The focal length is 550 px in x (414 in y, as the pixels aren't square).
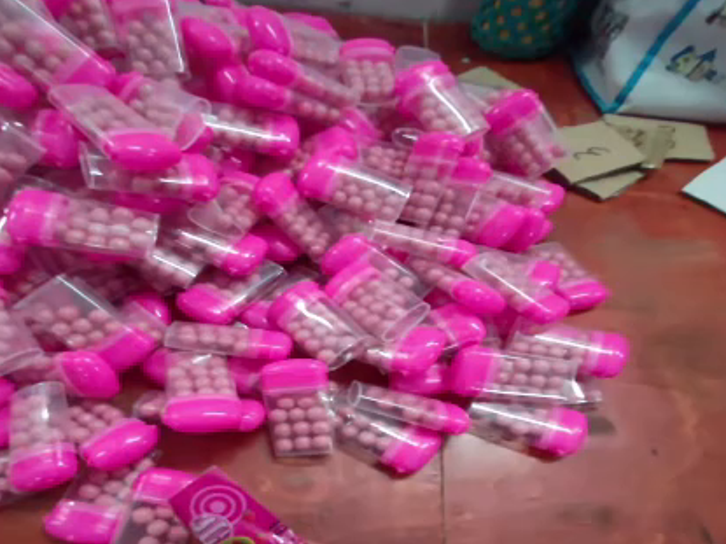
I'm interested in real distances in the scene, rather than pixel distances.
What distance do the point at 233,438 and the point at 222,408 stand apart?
0.153ft

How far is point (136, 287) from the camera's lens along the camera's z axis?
34.7 cm

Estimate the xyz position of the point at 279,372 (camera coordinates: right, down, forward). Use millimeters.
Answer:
(-47, 73, 299)

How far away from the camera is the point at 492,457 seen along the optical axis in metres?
0.308

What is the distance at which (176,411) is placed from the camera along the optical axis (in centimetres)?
25.5

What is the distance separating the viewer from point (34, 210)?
0.928 ft

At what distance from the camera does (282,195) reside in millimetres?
355

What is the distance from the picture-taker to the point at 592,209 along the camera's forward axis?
48.7 centimetres

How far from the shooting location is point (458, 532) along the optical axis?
0.877ft

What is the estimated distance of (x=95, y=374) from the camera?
0.900ft

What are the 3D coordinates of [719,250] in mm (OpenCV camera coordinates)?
(278, -16, 476)

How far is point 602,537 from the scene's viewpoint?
276 mm

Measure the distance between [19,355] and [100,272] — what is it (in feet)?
0.301

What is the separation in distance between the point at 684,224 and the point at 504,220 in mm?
183

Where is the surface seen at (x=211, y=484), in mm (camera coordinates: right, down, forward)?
(-63, 115, 204)
